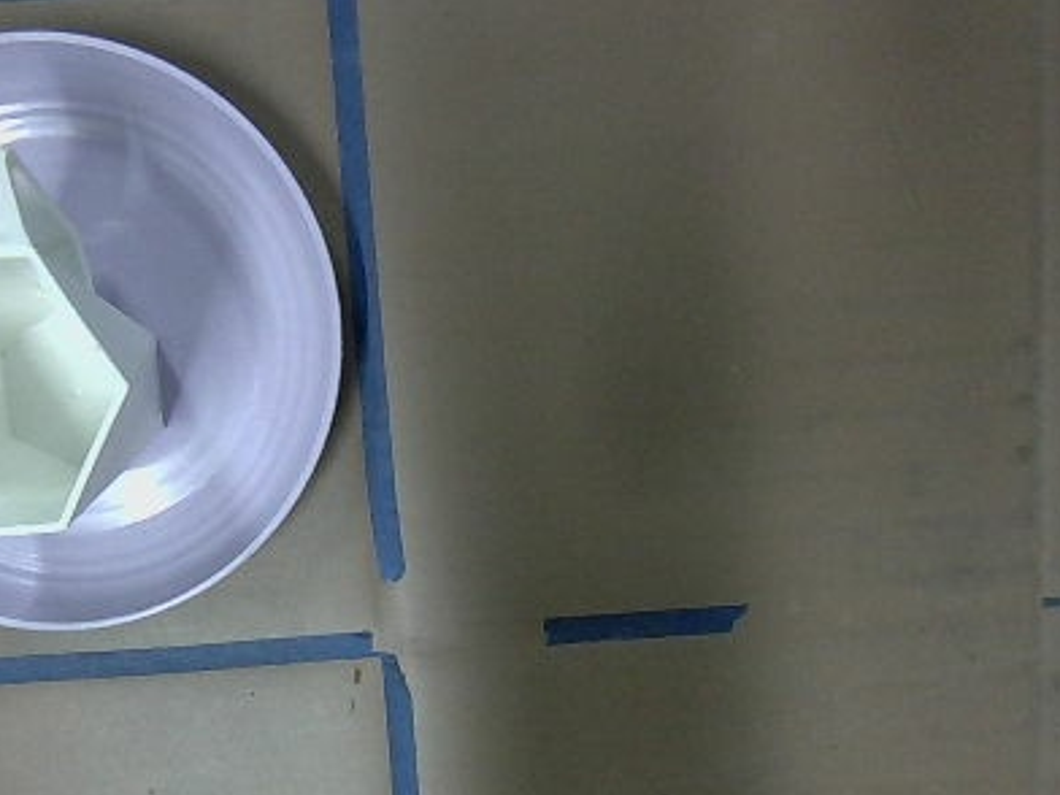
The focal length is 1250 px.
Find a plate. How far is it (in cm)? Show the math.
Position in the image: (190, 212)
Edges: (48, 33), (48, 628)
Apparent span = 628 - 33 = 595 px
Physical span ≈ 20.3 cm
Depth = focal length × physical span / apparent span = 1250 × 20.3 / 595 = 42.6 cm
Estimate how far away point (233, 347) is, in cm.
44.7
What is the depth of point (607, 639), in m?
0.47
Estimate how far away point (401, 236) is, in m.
0.44
